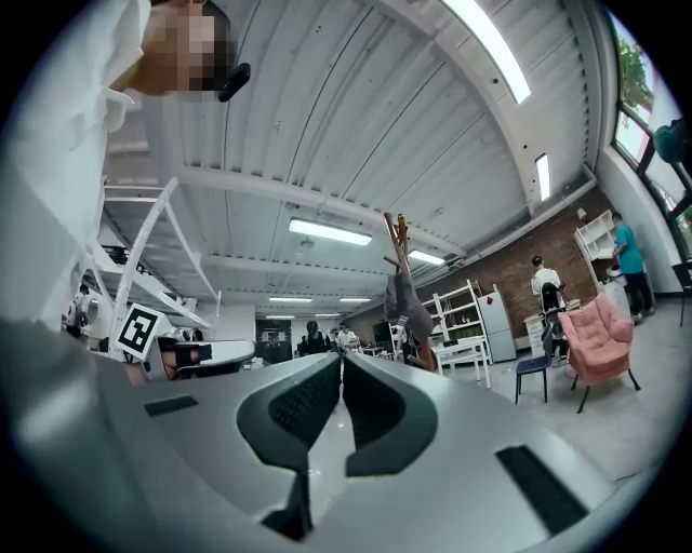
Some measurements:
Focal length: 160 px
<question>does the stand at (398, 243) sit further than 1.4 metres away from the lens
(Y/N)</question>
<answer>N</answer>
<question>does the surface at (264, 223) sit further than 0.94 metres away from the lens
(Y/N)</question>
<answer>Y</answer>
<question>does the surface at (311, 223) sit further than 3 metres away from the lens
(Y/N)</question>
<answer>N</answer>
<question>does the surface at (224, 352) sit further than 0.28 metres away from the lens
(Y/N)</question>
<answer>N</answer>
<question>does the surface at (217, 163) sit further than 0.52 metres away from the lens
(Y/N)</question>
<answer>Y</answer>
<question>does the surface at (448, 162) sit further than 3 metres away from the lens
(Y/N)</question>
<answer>N</answer>
